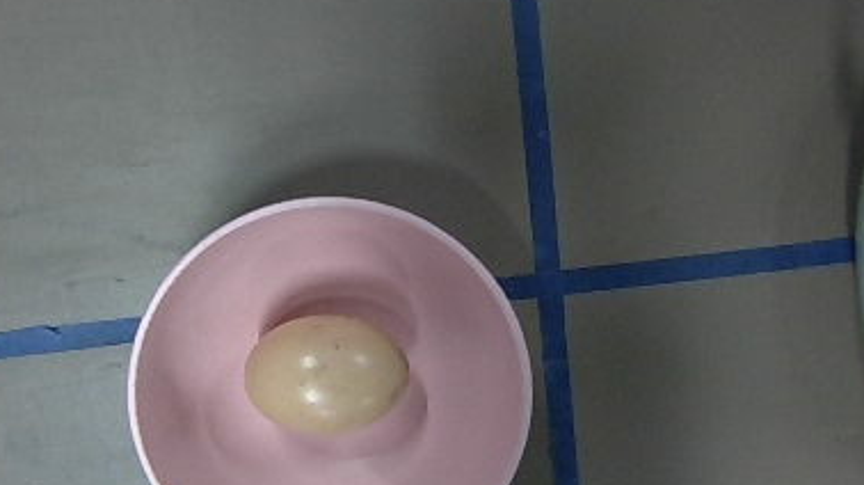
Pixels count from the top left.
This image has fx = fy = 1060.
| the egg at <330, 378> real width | 5.6 centimeters |
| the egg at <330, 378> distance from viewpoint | 36.0 centimeters |
